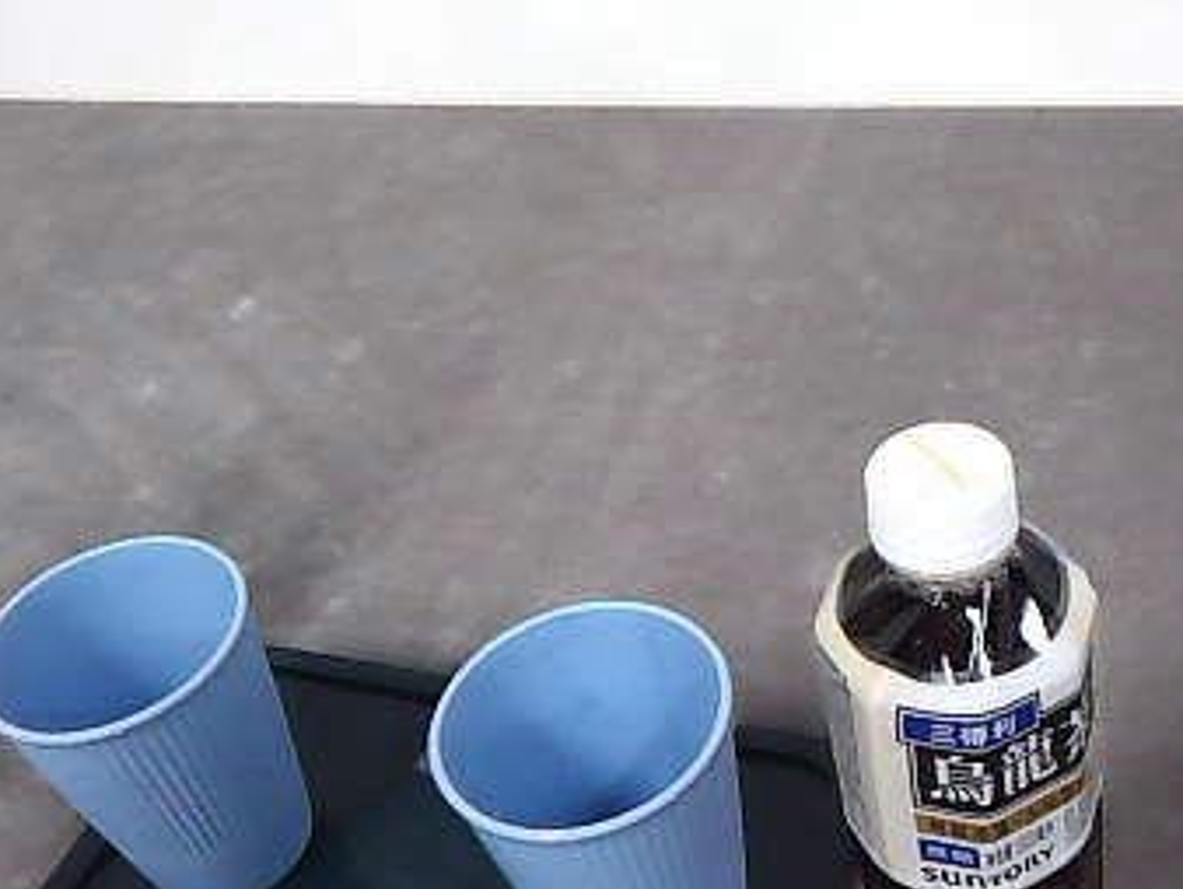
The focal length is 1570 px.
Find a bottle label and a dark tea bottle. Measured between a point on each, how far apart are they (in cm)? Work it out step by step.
Bottle label: at (971, 778), depth ≈ 34.1 cm
Dark tea bottle: at (957, 621), depth ≈ 32.7 cm
Difference across the image ≈ 3.5 cm
Depth difference = 34.1 - 32.7 = 1.4 cm
Straight-line distance = sqrt(difference across the image^2 + depth difference^2) = sqrt(3.5^2 + 1.4^2) = 3.8 cm
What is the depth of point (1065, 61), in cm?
78.1
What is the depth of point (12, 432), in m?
0.753
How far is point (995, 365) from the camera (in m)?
0.662
